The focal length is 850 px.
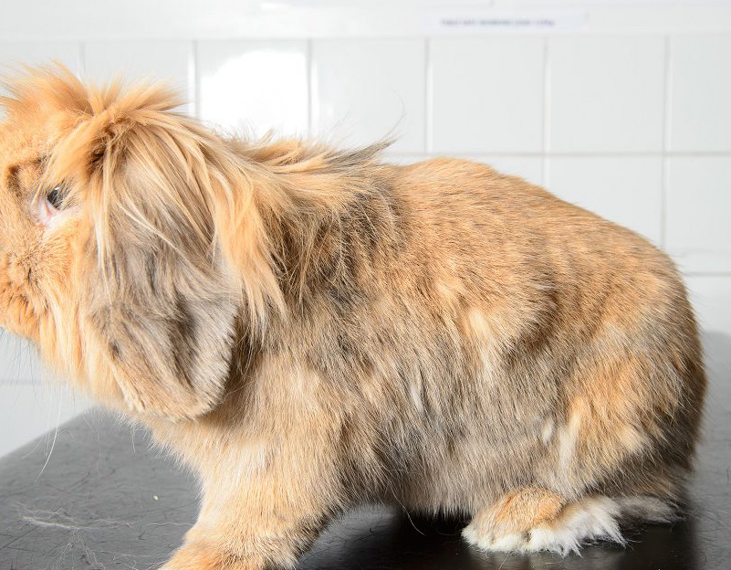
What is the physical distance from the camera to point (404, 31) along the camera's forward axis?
212 centimetres

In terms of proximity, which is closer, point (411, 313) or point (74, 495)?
point (411, 313)

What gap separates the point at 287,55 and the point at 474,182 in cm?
139

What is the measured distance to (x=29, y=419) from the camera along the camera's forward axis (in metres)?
2.28

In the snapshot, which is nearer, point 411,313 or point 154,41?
point 411,313

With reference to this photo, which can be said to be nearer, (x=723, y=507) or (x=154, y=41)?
(x=723, y=507)

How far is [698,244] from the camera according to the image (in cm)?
216

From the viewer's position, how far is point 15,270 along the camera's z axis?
735mm

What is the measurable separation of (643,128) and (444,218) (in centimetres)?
149

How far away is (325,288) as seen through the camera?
0.75 m

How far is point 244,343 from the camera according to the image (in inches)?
28.9

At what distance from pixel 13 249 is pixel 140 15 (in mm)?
1580

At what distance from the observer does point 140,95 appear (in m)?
0.78

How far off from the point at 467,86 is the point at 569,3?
313mm

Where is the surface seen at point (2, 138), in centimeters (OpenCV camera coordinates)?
(-33, -13, 77)

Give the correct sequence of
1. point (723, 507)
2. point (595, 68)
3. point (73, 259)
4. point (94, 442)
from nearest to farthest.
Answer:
1. point (73, 259)
2. point (723, 507)
3. point (94, 442)
4. point (595, 68)

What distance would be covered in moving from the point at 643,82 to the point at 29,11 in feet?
5.06

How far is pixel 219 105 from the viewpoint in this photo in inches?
86.2

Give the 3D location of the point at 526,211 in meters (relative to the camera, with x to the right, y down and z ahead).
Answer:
(0.16, -0.07, 0.85)

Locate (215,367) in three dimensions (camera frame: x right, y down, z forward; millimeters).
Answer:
(-125, 69, 708)

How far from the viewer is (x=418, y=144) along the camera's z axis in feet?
7.11

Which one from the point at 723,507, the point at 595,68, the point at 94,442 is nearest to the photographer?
the point at 723,507

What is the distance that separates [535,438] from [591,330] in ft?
0.38
